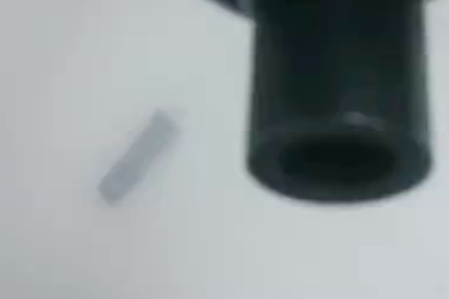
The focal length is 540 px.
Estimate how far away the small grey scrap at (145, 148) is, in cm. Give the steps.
True size ~ 4.9 cm
Opposite edges: (106, 199), (170, 118)
Size in pixels = sqrt((170 - 106)**2 + (199 - 118)**2) = 103 px
Depth = focal length * true size / size in pixels = 540 * 4.9 / 103 = 25.7 cm
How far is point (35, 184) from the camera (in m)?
0.25
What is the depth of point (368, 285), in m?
0.28
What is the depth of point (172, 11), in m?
0.25
